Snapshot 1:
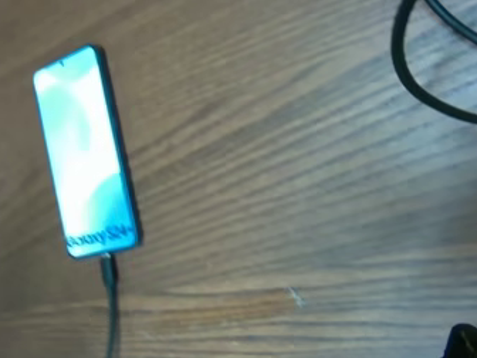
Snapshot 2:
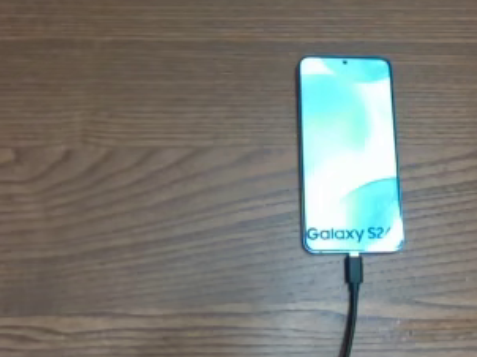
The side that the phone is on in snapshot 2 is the right.
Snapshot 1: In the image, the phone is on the left.
